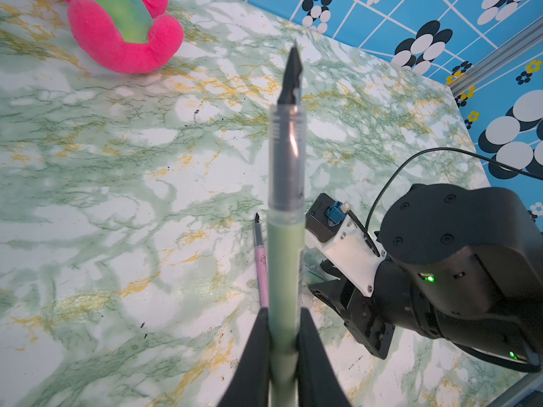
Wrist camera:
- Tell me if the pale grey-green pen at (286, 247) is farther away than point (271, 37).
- Nope
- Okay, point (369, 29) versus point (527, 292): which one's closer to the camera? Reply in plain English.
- Point (527, 292) is the nearer one.
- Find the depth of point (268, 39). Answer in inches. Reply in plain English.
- Its depth is about 16.4 inches.
